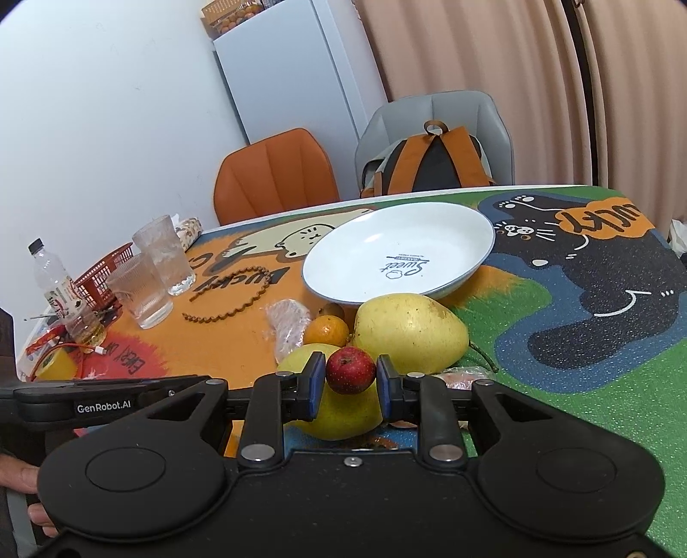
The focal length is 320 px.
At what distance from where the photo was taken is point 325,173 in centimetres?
109.1

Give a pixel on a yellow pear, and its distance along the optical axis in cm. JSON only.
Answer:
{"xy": [335, 407], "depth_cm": 17.3}

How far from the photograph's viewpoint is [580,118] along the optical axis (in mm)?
1044

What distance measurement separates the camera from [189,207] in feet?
3.37

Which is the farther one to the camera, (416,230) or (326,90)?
(326,90)

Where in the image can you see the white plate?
(472, 257)

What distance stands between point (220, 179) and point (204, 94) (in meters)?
0.38

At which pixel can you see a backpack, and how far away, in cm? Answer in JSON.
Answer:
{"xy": [429, 163], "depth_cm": 75.2}

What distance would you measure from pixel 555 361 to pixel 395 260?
0.701 ft

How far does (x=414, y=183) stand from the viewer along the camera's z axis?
751 millimetres

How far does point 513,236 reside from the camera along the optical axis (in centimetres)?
34.8

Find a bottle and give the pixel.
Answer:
[59, 292]

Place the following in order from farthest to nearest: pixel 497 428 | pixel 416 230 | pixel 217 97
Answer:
pixel 217 97
pixel 416 230
pixel 497 428

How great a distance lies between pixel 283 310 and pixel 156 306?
0.842 feet

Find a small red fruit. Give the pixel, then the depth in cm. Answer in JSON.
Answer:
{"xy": [350, 370], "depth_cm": 12.9}

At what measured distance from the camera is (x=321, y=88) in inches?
40.47

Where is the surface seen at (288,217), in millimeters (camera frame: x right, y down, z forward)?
(-133, -134, 644)

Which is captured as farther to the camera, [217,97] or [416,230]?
[217,97]

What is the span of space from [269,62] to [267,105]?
0.615 feet

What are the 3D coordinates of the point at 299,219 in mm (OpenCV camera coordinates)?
(-106, -125, 617)

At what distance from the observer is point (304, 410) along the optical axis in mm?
98

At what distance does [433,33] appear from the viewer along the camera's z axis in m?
1.11
